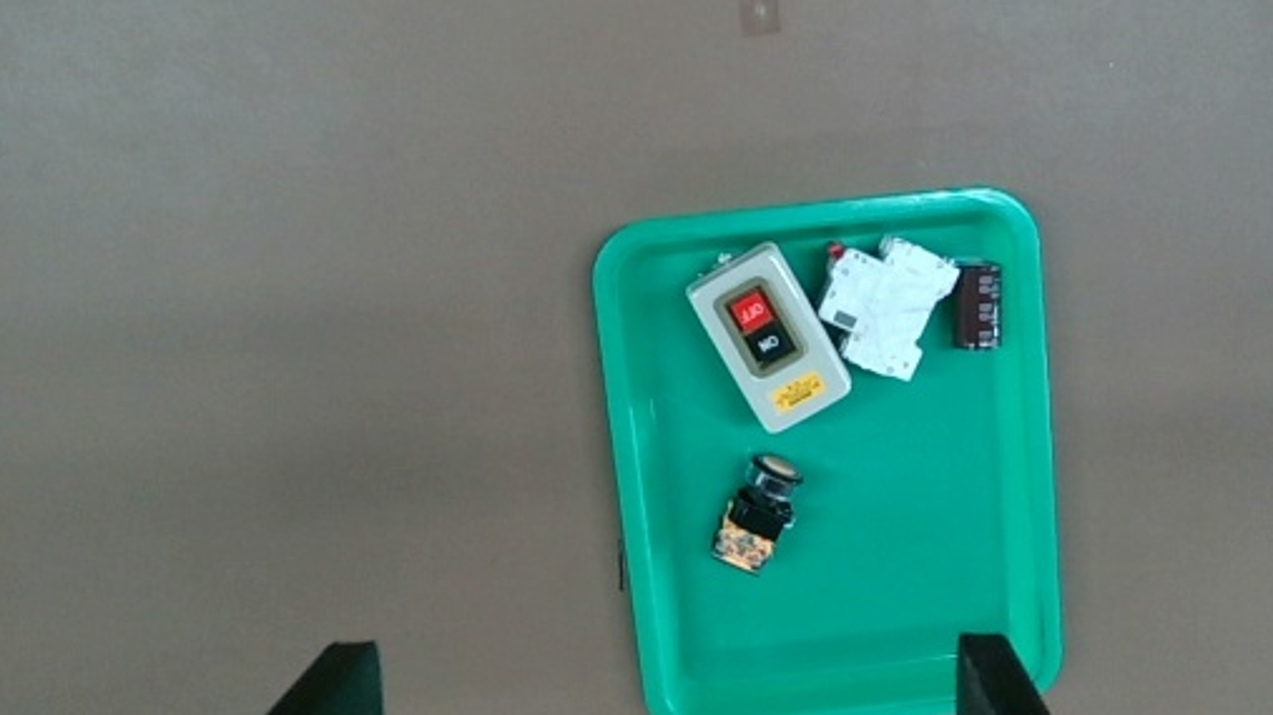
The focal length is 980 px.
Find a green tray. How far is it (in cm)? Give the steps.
Position in the image: (920, 543)
Endpoints: (618, 488), (1049, 440)
Size in pixels = sqrt((1049 - 618)^2 + (488 - 440)^2) = 434 px
Real size: about 26.4 cm
Distance from the camera = focal length * real size / size in pixels = 980 * 26.4 / 434 = 59.6 cm
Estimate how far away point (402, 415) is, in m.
0.603
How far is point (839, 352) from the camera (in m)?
0.576
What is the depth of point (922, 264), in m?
0.566
